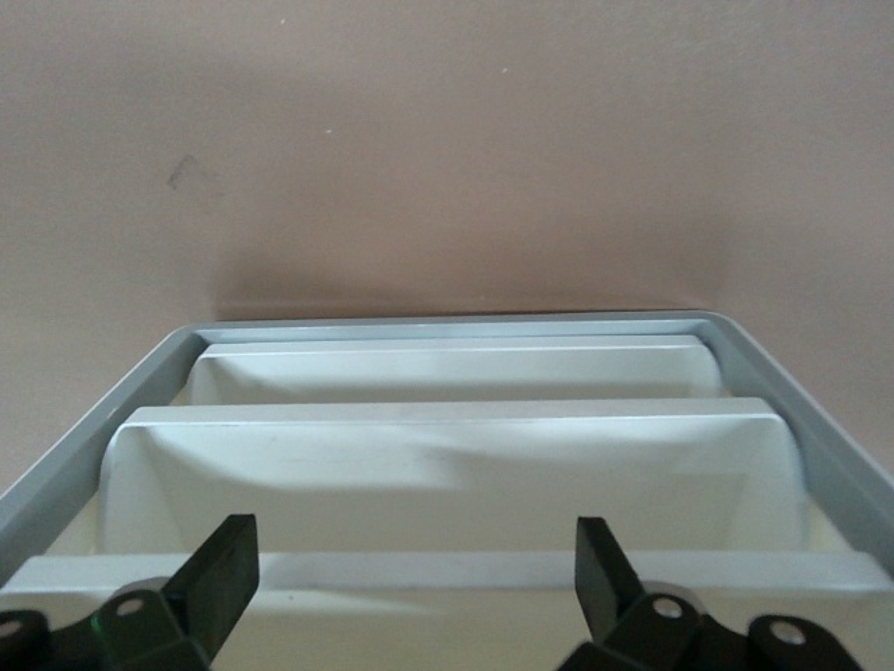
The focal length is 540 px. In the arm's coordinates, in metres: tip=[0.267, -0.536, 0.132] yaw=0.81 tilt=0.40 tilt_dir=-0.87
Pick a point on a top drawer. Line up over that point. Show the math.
Top drawer: pixel (419, 572)
Where the gripper would land: (417, 546)
Offset right in the picture ~ 0.002 m
Offset up in the picture ~ 0.005 m, ignoring height (the point only appears below the landing spot because of the viewpoint)
Picture right, in the arm's axes = (cos(yaw), sin(yaw)) = (cos(0.81), sin(0.81)) = (0.689, 0.724)
Picture up, in the arm's axes = (-sin(yaw), cos(yaw)) = (-0.724, 0.689)
Move = offset right * picture right + offset up * picture up = 0.002 * (0.689, 0.724) + 0.005 * (-0.724, 0.689) = (-0.002, 0.005) m
New position = tip + move = (0.267, -0.536) + (-0.002, 0.005) = (0.265, -0.531) m
Distance to move = sqrt((-0.002)**2 + 0.005**2) = 0.005 m
Lined up to begin with (within 0.02 m)? 0.005 < 0.02, so yes
